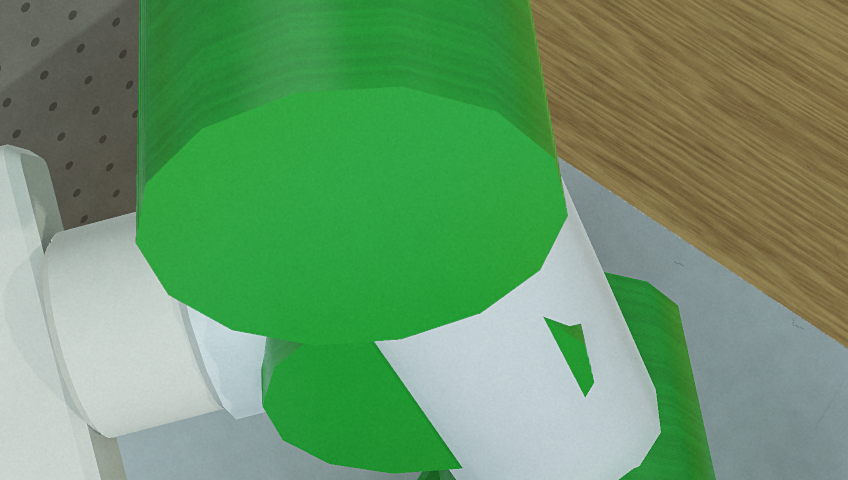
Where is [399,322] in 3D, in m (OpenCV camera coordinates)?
(-0.006, 0.021, 0.422)

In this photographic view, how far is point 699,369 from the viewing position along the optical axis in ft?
2.485

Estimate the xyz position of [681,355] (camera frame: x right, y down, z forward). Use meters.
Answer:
(0.097, 0.043, 0.614)

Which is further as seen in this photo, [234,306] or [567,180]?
[567,180]

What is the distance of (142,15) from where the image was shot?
41.5 centimetres

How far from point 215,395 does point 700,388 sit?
0.303m

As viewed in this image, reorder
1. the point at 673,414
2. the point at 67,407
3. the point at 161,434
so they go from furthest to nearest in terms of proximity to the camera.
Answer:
the point at 161,434 > the point at 673,414 > the point at 67,407

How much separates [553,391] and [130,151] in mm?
686

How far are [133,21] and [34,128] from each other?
9.4 cm

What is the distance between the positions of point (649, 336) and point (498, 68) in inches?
9.98

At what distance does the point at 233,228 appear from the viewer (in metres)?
0.383

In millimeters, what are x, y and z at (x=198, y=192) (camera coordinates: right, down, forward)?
(-51, -11, 371)

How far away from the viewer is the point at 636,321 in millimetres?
603

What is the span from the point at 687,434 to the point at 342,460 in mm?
132

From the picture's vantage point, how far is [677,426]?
581 millimetres

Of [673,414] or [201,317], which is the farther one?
[673,414]

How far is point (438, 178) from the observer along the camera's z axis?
37.4cm

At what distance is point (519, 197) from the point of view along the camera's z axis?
38.3cm

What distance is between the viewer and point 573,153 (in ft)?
5.541

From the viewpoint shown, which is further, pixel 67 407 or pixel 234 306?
pixel 67 407

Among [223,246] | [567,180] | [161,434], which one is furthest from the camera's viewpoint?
[567,180]

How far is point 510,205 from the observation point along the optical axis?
1.264ft

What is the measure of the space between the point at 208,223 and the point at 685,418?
0.264 meters
